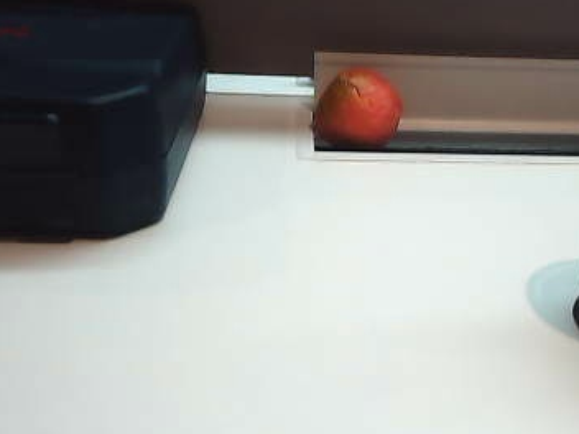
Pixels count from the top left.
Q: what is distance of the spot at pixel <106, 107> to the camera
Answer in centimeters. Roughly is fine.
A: 45 cm.
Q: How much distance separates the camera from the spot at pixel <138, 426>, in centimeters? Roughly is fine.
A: 33 cm.
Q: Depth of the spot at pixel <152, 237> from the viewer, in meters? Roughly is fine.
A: 0.48 m.
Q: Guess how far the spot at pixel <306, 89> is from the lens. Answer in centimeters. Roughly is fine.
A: 74 cm.
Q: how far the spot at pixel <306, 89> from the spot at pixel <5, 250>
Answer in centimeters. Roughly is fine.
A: 35 cm.
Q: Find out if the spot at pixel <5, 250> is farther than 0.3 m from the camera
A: Yep.
